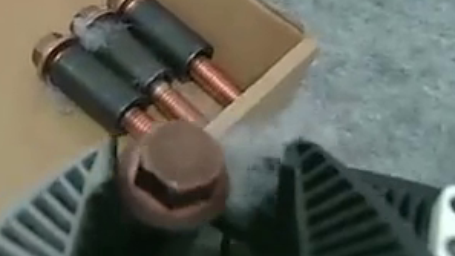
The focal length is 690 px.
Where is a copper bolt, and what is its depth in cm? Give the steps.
Pixel: (172, 172)
Endpoints: (173, 121), (173, 229)
Size in pixels = 229 - 121 = 108 px
Actual size ~ 1.8 cm
Distance = focal length * actual size / size in pixels = 690 * 1.8 / 108 = 11.5 cm
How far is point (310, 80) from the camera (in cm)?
27.7
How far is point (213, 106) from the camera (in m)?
0.266
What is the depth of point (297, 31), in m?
0.251
